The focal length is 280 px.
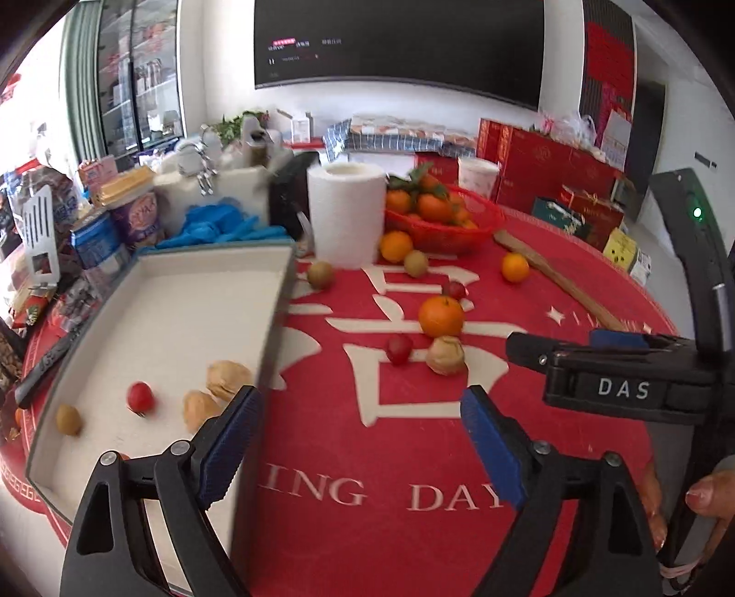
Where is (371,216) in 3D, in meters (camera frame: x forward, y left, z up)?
(0.265, -0.010, 0.096)

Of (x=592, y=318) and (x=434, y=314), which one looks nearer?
(x=434, y=314)

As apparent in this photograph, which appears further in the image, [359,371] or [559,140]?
[559,140]

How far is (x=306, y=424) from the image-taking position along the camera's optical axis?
6.81 inches

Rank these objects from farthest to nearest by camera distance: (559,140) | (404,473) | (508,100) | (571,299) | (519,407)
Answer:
(508,100) > (559,140) > (571,299) > (519,407) > (404,473)

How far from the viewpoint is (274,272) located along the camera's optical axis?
0.917ft

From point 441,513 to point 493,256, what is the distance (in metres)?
0.30

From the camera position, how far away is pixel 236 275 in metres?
0.28

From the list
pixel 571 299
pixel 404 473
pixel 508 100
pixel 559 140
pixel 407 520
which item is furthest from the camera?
pixel 508 100

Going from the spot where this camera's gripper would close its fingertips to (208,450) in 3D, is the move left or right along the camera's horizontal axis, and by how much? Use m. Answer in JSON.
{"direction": "left", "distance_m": 0.044}

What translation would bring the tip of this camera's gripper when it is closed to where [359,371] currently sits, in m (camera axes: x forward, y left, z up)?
(0.075, 0.001, -0.008)

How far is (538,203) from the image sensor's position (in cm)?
111.0

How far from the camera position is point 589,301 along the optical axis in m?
0.26

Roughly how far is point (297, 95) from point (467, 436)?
1.99 m

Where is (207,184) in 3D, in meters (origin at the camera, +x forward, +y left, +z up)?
(0.266, 0.176, 0.148)

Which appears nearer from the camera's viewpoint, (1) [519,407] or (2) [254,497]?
(2) [254,497]

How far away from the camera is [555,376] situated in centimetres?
9.4

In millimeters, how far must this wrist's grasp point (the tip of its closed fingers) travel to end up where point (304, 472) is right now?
72

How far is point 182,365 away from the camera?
0.20 meters

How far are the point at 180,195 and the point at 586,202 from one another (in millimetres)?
1673

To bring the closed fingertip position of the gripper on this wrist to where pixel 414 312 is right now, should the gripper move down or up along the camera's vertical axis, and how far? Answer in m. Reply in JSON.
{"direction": "up", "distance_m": 0.036}

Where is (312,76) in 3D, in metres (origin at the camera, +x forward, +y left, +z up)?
(1.255, 0.298, 1.457)

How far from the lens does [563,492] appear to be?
4.7 cm

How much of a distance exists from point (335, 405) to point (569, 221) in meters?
1.34

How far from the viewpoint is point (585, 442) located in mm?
150

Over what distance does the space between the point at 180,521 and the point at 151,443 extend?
15.7 centimetres

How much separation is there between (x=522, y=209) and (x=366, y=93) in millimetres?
1179
